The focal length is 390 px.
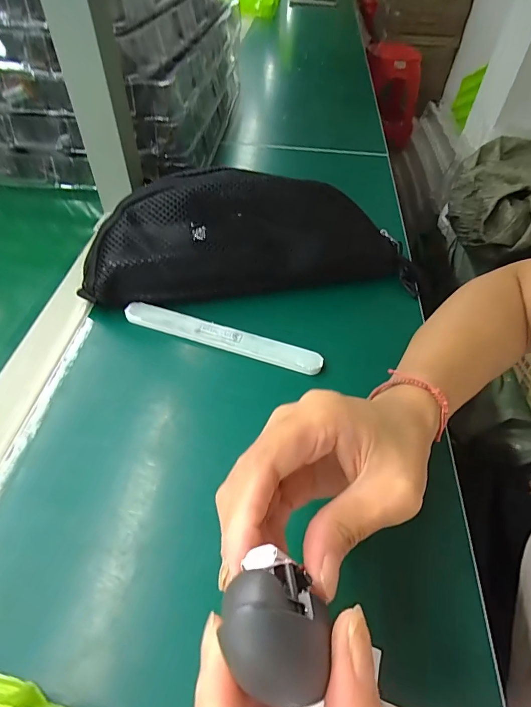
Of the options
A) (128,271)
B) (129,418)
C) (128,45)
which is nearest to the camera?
(129,418)

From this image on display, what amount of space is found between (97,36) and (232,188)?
0.168 m

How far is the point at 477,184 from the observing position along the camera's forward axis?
3.561ft

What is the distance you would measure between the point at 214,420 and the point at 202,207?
173 millimetres

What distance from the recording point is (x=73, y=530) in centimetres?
23.3

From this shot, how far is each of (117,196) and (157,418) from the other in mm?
269

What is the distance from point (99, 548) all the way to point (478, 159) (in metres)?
1.298

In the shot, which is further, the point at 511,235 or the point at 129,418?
the point at 511,235

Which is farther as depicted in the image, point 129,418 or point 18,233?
point 18,233

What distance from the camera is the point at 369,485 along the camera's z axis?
16.8cm

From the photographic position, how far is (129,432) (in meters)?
0.276

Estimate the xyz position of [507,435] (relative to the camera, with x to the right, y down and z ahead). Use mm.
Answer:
(575, 195, 932)

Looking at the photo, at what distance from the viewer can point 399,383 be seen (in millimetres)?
241

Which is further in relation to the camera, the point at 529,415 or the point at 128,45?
the point at 529,415

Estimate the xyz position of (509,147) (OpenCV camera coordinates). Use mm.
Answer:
(720, -609, 1156)

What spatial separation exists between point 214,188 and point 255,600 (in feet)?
0.972

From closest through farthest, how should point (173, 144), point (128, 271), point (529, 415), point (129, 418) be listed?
point (129, 418), point (128, 271), point (173, 144), point (529, 415)

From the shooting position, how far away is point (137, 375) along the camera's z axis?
308mm

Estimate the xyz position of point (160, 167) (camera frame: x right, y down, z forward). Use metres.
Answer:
(-0.126, -0.225, 0.474)

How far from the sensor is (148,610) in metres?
0.209

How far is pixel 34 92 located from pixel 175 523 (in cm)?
47.6

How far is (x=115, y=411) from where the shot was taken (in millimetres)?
285

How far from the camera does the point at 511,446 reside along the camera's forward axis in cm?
92.8
